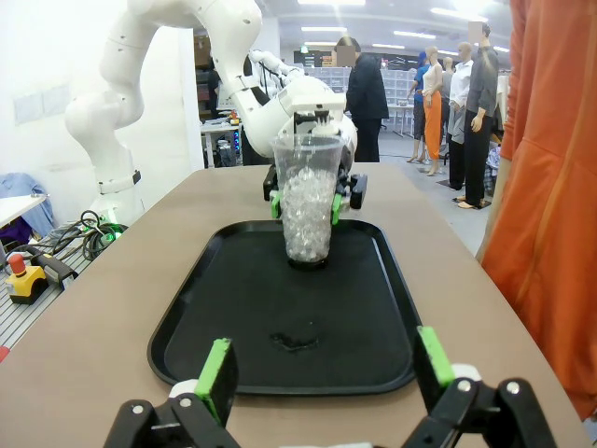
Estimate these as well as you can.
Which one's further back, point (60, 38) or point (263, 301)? point (60, 38)
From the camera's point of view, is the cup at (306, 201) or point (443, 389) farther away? cup at (306, 201)
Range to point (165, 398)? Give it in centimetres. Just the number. 24.5
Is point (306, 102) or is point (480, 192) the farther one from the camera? point (480, 192)
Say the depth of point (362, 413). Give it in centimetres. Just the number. 22.4
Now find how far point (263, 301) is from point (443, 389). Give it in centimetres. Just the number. 28.0
